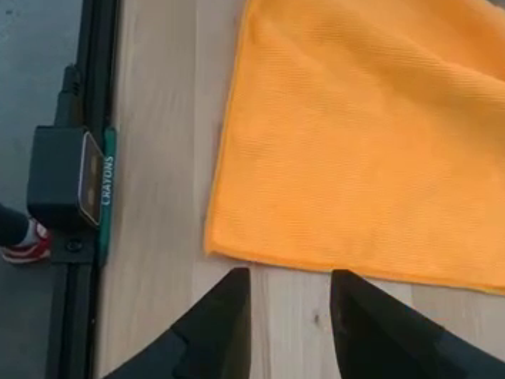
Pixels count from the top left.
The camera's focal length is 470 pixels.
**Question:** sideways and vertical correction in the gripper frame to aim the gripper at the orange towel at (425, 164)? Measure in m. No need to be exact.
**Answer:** 0.11 m right, 0.03 m down

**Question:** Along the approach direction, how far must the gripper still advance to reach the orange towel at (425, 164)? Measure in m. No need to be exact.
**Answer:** 0.22 m

